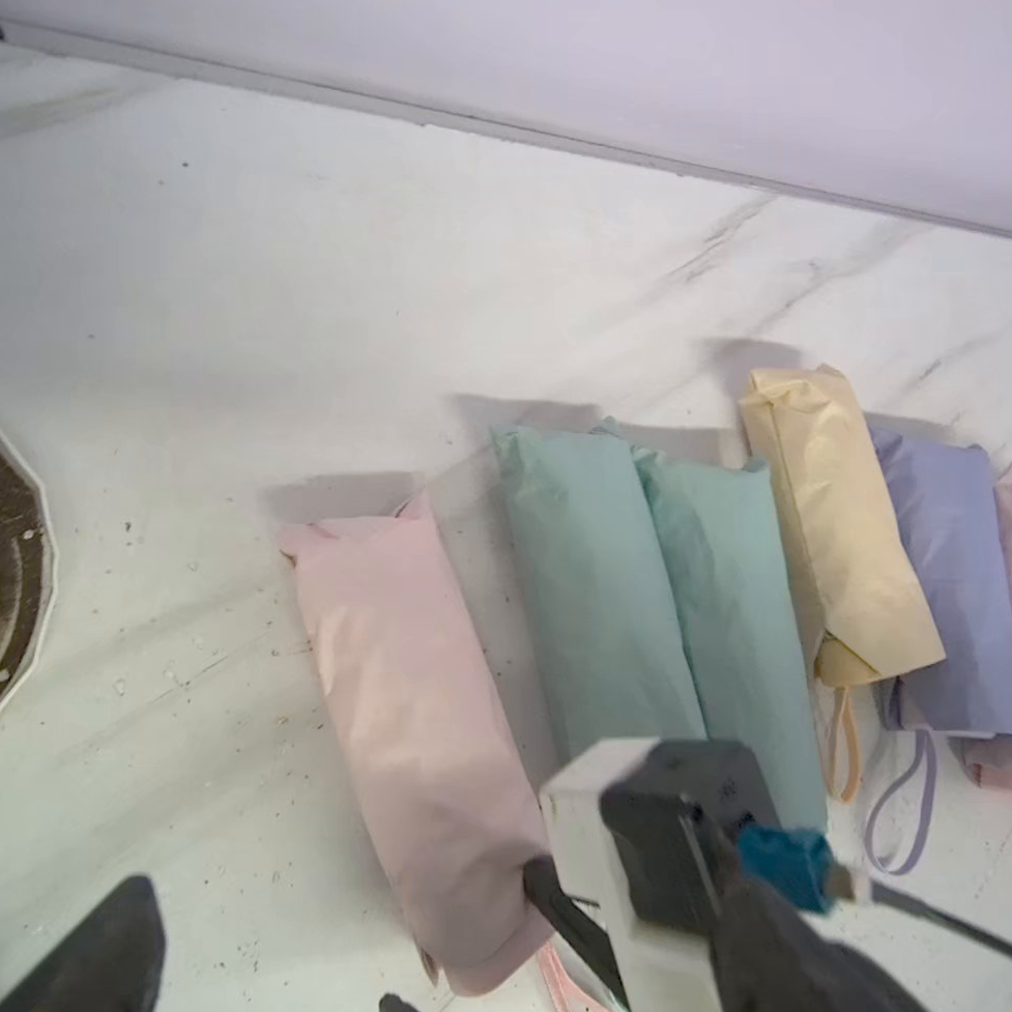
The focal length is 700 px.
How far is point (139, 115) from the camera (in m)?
0.340
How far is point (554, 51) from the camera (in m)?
0.391
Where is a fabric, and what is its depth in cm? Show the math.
Location: (409, 689)
Edges: (350, 772), (504, 717)
Size in the image = √((504 - 350)² + (772 - 717)²) = 164 px
Real size ≈ 6.4 cm
Distance = focal length · real size / size in the image = 700 · 6.4 / 164 = 27.3 cm
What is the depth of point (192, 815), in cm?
27.5
